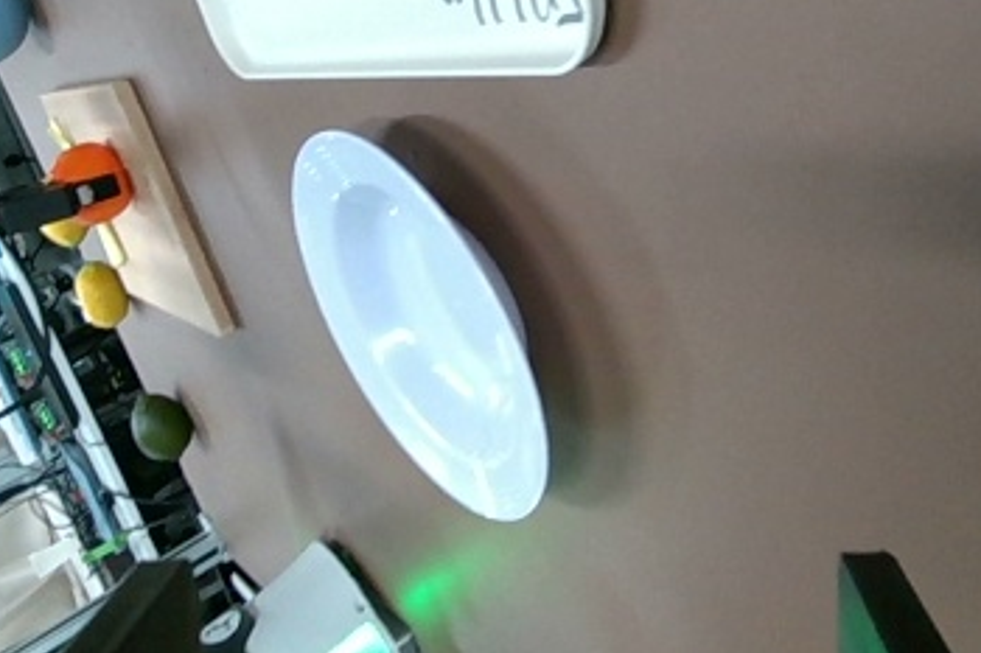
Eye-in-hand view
gripper has to go right for the plate @ [427, 315]? Return JSON.
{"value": false}

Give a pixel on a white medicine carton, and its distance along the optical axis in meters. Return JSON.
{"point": null, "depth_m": null}

